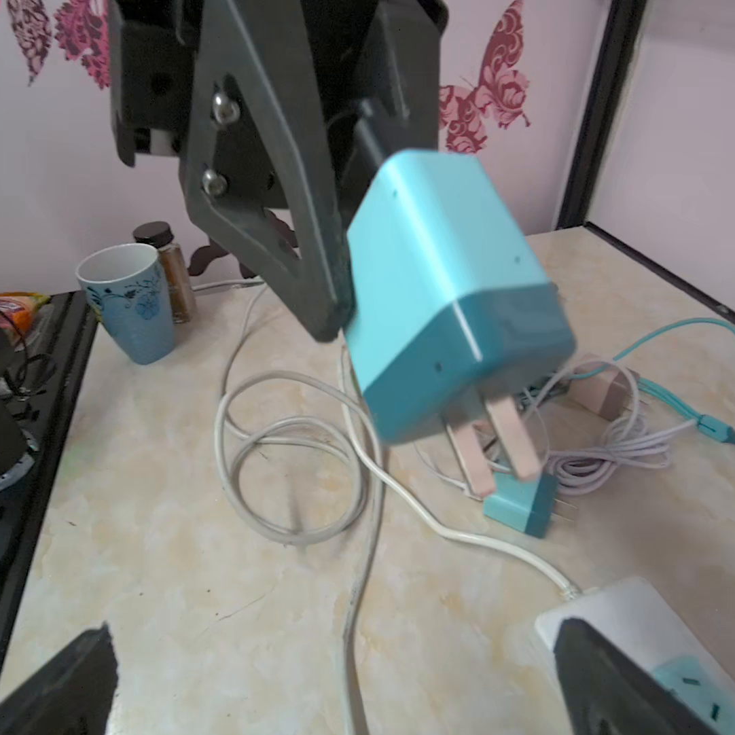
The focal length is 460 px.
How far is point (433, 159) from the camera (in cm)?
8.8
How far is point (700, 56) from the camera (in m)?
0.524
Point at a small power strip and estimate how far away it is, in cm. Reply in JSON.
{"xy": [625, 609], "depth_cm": 26.4}
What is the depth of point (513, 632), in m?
0.287
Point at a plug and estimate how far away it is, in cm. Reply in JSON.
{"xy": [457, 329], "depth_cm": 7.7}
